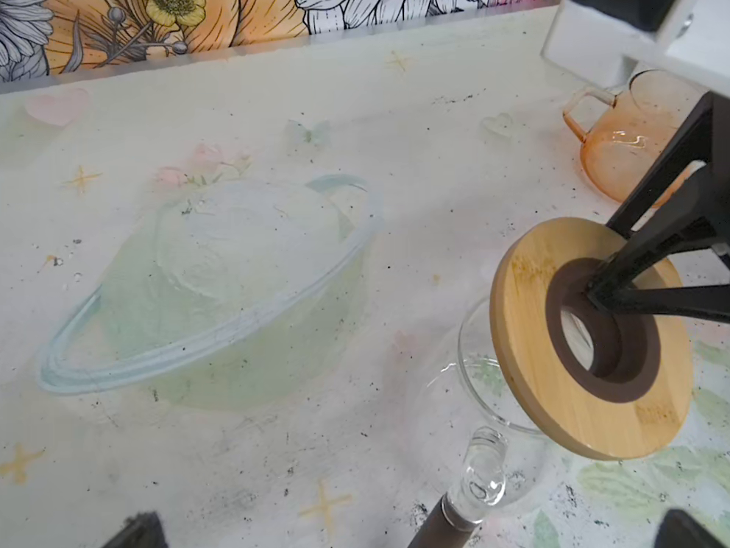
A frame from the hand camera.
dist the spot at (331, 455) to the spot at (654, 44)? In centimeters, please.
~28.0 cm
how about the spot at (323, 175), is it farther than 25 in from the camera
no
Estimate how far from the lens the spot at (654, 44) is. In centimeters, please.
~14.0 cm
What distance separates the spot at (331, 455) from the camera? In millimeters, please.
~331 mm
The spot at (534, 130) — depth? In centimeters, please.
~50.0 cm
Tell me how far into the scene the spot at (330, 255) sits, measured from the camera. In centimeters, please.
~41.1 cm
